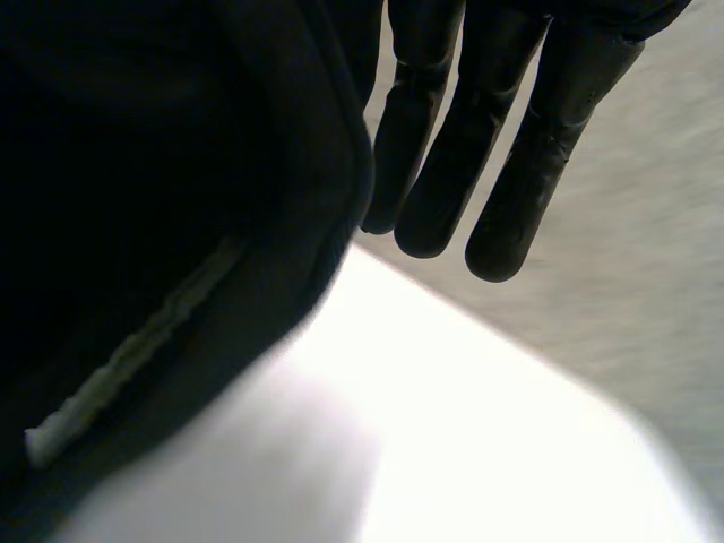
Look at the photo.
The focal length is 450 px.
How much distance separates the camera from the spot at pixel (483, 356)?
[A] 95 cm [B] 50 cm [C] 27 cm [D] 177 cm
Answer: [B]
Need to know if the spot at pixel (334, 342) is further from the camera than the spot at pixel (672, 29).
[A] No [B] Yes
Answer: [A]
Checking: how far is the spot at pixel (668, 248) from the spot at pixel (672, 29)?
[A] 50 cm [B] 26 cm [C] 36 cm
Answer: [B]
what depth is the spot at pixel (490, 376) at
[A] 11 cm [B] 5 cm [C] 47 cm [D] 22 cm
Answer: [C]
